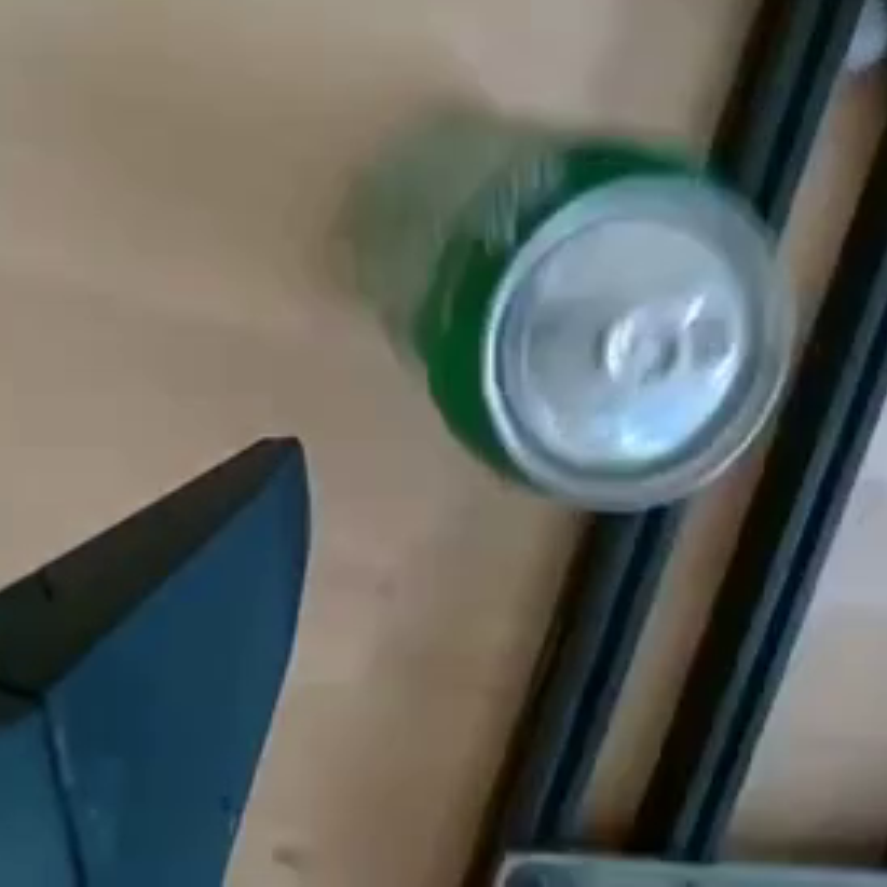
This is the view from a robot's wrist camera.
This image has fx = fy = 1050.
1. From this photo, how wide is the green Sprite can at (571,283)?
59mm
